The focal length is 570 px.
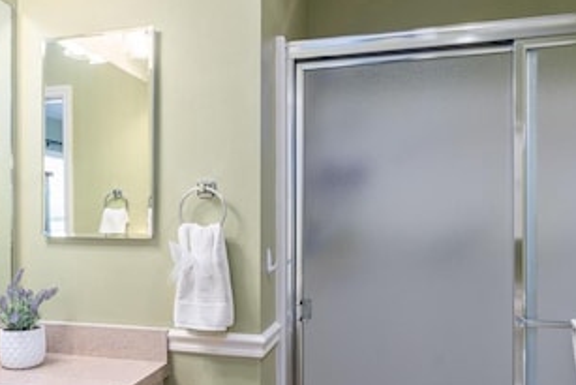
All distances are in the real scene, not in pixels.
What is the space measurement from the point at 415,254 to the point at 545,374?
528 millimetres

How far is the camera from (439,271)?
1.93 meters

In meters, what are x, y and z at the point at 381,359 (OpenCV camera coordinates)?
(0.30, 0.56, 1.93)

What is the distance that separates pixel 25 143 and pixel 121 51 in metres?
0.45

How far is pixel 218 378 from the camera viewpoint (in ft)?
5.41

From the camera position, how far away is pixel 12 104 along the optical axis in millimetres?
1807

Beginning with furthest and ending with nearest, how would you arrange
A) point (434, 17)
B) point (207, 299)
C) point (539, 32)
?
point (434, 17) > point (539, 32) > point (207, 299)

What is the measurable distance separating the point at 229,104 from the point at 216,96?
0.05m

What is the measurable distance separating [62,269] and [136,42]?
75cm

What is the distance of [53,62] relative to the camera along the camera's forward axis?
5.93ft

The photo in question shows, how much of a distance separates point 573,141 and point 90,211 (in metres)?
1.49

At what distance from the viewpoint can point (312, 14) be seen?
2861 millimetres

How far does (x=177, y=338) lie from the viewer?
1659 millimetres

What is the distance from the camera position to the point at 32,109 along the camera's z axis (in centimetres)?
182

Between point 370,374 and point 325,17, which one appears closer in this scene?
point 370,374

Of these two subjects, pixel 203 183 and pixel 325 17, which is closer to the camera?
pixel 203 183

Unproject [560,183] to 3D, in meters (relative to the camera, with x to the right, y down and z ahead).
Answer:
(0.81, -0.02, 1.87)

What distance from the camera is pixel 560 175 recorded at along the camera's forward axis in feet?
6.16

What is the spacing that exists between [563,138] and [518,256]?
38 cm

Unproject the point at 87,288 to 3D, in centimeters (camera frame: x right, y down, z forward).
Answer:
(-64, 31, 174)

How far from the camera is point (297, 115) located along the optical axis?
2.01 metres

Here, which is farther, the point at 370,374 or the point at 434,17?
the point at 434,17

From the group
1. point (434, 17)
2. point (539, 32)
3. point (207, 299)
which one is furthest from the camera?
point (434, 17)
